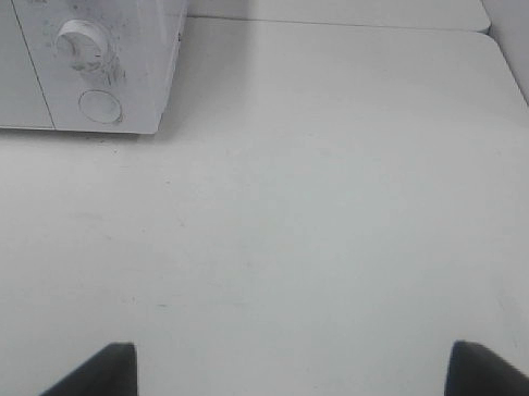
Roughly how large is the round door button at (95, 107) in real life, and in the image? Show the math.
Physical span ~ 3.6 cm
Opposite edges: (80, 107), (121, 107)
Apparent span = 121 - 80 = 41 px
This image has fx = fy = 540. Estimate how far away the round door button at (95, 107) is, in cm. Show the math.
Depth = focal length * physical span / apparent span = 540 * 3.6 / 41 = 47.4 cm
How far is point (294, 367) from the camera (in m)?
0.381
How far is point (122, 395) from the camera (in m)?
0.106
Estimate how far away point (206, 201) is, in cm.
47.7
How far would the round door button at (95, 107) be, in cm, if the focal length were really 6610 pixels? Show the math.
Depth = focal length * physical span / apparent span = 6610 * 3.6 / 41 = 580.4 cm
